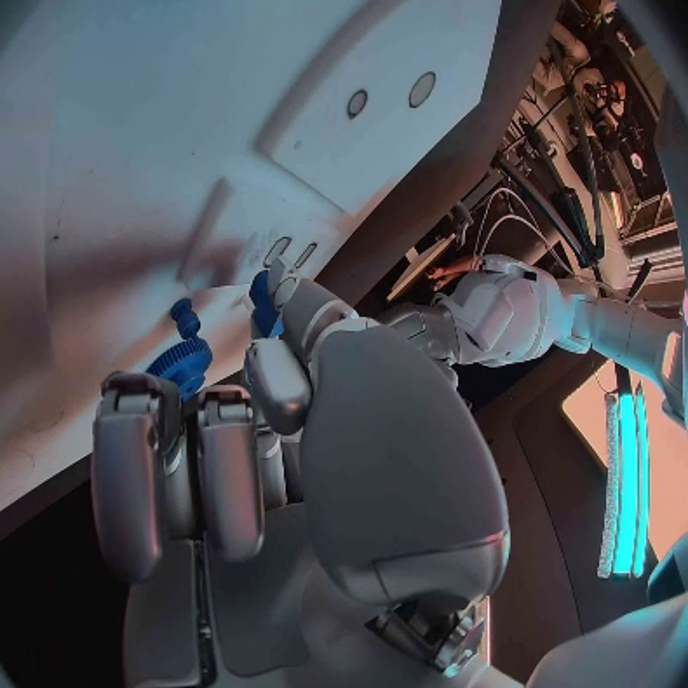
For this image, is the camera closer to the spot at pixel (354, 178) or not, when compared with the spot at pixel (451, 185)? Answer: Yep.
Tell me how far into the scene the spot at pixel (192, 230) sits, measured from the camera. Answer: Roughly 8.6 cm.
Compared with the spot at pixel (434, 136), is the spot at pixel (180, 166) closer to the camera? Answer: Yep.
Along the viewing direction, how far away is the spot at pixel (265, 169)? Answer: Roughly 9.1 cm.
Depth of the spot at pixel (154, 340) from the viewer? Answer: Roughly 11.4 cm.
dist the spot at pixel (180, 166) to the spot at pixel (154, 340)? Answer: Roughly 9.3 cm.
